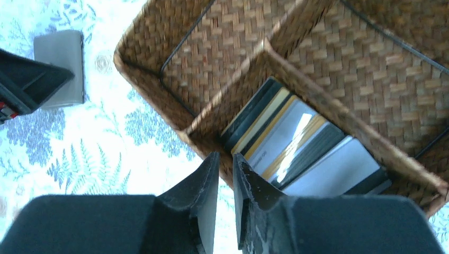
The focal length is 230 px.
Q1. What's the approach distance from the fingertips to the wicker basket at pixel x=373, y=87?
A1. 3.3 inches

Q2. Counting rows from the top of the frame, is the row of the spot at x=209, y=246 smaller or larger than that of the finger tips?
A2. larger

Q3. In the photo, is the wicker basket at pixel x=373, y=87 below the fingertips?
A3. no

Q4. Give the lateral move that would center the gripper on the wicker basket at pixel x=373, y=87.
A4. 5.4 inches to the right

